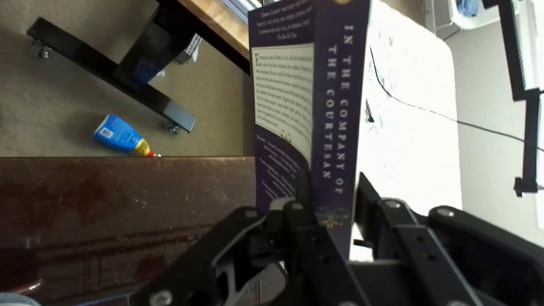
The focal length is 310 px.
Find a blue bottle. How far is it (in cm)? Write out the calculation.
Position in the image: (119, 134)
Endpoints: (120, 150), (134, 129)
Size in the image = √((134 - 120)² + (150 - 129)²) = 25 px
Actual size ≈ 9.3 cm
Distance from the camera = focal length × actual size / size in the image = 310 × 9.3 / 25 = 115.3 cm
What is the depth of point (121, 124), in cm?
117.1
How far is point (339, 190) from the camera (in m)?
0.14
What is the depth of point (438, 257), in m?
0.09
